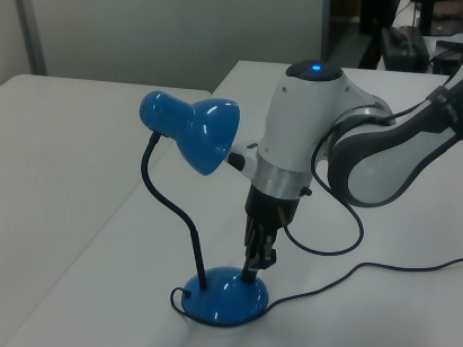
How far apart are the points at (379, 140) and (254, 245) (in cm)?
27.9
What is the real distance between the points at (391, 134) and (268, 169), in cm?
17.9
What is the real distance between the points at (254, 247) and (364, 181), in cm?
25.3
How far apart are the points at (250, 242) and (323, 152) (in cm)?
18.2
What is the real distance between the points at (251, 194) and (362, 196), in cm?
18.9
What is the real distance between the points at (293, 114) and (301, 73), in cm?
5.0
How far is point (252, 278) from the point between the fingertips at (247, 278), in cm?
1.9
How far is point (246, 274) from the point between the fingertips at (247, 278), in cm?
2.0
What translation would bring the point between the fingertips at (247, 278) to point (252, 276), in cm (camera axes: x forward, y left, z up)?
-2.1, -0.7, 0.4
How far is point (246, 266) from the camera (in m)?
1.065
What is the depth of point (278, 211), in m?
0.964
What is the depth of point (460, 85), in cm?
78.3
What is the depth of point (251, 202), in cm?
98.0
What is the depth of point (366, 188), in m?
0.825
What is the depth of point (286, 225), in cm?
99.1
